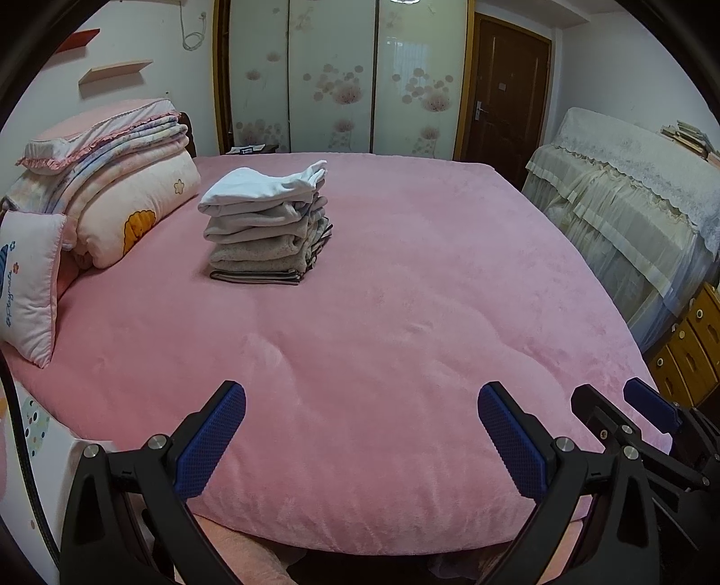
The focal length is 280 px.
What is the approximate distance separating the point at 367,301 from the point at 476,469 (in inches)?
13.64

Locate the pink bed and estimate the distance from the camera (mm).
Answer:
(405, 315), 495 mm

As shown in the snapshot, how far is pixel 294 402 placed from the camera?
1.213 ft

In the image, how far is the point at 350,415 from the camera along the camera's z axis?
0.357m

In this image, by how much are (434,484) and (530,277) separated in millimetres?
543

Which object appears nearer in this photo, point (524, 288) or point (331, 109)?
point (524, 288)

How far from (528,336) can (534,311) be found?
3.35 inches

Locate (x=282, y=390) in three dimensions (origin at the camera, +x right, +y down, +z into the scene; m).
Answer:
(-0.110, 0.126, 0.382)

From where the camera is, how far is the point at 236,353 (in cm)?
42.8

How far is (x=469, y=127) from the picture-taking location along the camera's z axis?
2.301 meters

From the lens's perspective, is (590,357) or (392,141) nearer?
(590,357)

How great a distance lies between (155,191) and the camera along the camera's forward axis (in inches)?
29.63

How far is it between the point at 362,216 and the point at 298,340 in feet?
1.649

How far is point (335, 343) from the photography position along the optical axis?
447mm

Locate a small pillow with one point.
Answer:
[29, 279]

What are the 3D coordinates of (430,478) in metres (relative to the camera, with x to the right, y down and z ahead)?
(0.091, 0.217, 0.290)

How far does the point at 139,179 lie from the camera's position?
67.0 cm

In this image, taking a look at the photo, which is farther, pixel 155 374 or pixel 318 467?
pixel 155 374

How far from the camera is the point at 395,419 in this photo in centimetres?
35.1
